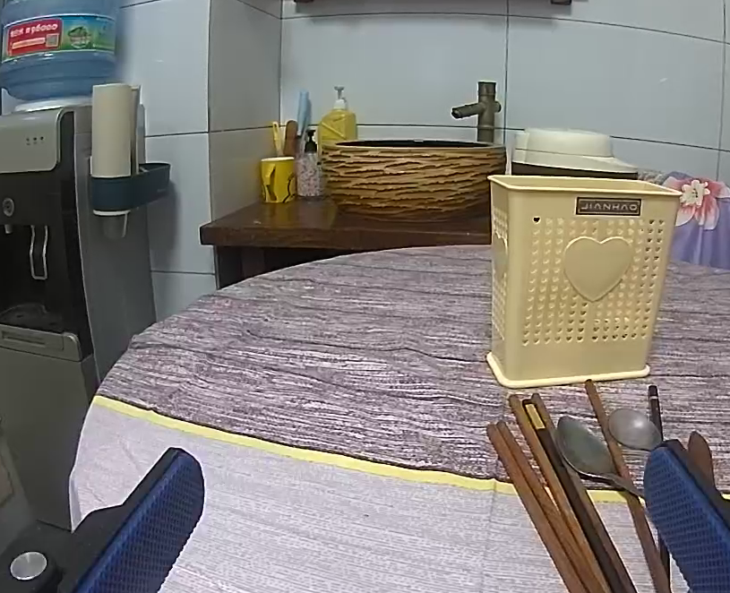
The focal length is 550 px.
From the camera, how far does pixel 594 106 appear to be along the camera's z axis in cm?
124.7

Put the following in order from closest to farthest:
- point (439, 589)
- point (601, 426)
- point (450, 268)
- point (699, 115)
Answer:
point (439, 589), point (601, 426), point (450, 268), point (699, 115)

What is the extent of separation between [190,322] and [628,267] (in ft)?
1.325

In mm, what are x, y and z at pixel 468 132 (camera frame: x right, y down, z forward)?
(258, -418, 1335)

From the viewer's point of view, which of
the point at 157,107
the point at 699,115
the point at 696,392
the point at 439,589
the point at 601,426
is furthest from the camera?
the point at 699,115

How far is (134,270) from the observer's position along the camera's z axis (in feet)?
3.606

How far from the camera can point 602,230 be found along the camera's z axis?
0.366 metres

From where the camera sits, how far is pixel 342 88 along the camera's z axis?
1.318 meters

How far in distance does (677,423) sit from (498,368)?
5.85 inches

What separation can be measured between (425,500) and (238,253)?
91.6 centimetres

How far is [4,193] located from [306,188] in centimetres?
70.8

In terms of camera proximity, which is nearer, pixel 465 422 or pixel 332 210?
pixel 465 422

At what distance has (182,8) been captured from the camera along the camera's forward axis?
980 mm

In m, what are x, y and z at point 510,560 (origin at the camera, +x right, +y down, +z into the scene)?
(0.068, 0.129, 0.239)

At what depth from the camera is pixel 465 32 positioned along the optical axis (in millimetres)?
1256

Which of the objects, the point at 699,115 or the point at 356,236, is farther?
the point at 699,115

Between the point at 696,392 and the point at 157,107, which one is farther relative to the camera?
the point at 157,107

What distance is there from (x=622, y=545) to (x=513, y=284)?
0.203 metres

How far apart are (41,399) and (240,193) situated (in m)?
0.636

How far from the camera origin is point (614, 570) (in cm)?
21.8

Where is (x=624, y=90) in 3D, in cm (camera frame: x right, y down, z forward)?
(65.0, -52.7, 121.6)

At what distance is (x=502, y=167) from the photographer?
1.055m

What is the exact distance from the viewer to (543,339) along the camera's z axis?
399 millimetres
